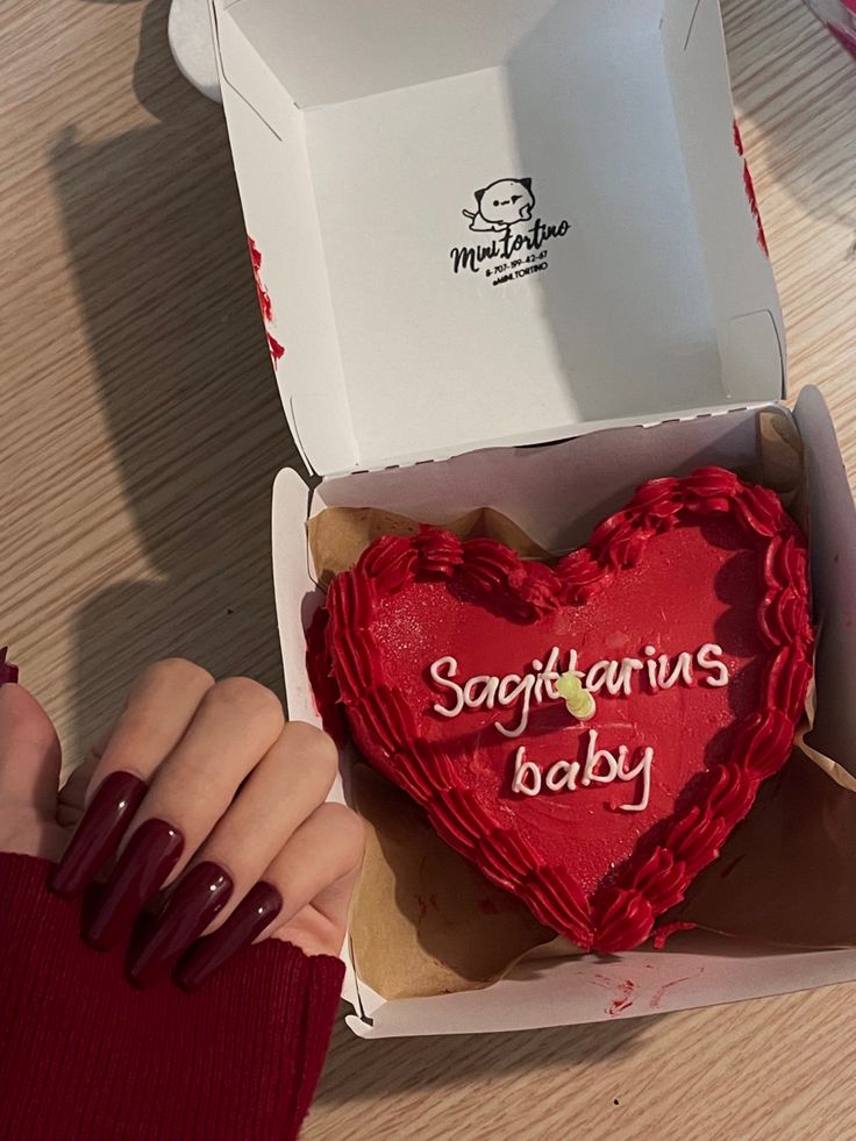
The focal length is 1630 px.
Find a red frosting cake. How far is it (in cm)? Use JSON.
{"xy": [582, 694], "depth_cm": 37.9}
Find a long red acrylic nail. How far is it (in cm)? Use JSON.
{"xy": [134, 882], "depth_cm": 30.1}
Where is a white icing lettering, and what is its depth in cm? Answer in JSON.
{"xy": [589, 679], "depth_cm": 38.7}
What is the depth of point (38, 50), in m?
0.453
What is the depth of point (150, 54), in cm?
44.8
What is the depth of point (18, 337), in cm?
44.0
